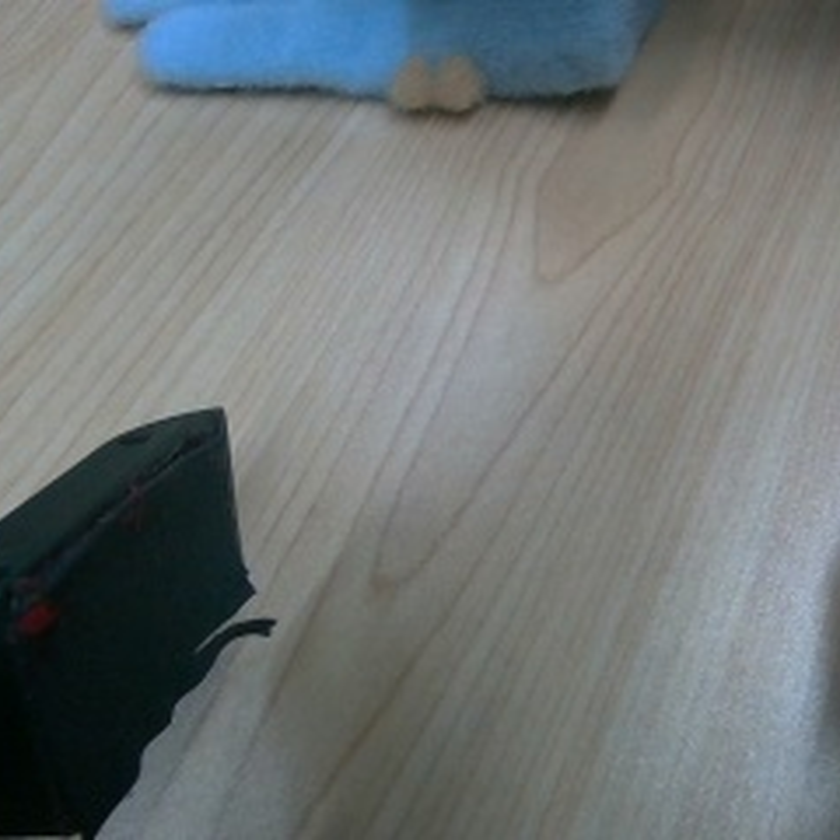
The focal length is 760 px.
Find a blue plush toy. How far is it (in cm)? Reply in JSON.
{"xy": [435, 54], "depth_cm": 14.6}
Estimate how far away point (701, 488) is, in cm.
11.0
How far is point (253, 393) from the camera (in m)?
0.122
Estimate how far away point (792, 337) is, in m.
0.122
